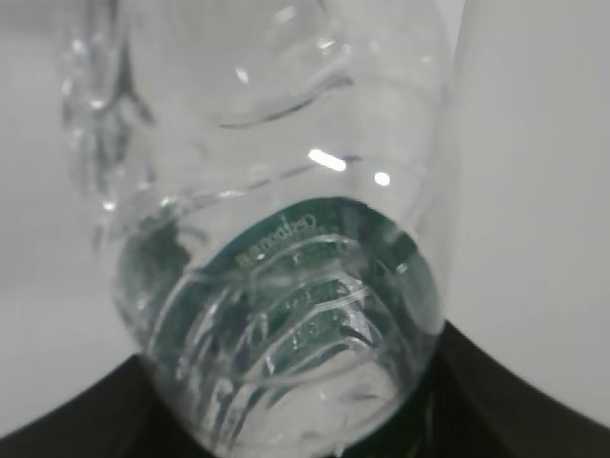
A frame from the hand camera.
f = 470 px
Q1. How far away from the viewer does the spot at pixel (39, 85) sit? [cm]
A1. About 22.7 cm.

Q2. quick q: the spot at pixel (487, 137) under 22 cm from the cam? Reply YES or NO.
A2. NO.

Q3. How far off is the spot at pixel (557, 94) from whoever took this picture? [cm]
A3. The camera is 29.6 cm from the spot at pixel (557, 94).

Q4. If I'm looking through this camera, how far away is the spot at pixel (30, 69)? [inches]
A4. I'd estimate 8.7 in.

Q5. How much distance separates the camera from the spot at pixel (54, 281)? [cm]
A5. About 25.3 cm from the camera.

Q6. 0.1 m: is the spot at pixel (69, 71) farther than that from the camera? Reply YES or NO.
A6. YES.

